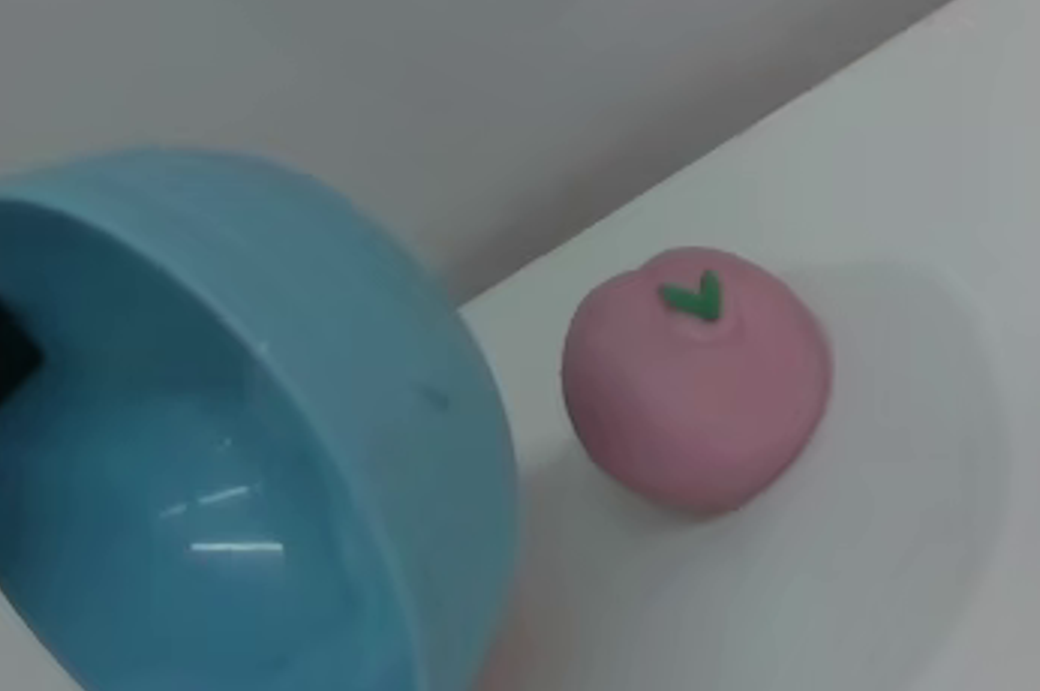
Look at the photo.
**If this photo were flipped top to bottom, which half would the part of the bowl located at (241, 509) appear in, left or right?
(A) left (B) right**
A

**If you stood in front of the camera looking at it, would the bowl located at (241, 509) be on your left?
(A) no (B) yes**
A

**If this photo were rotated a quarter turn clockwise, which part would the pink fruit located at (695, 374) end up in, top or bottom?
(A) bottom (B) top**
A

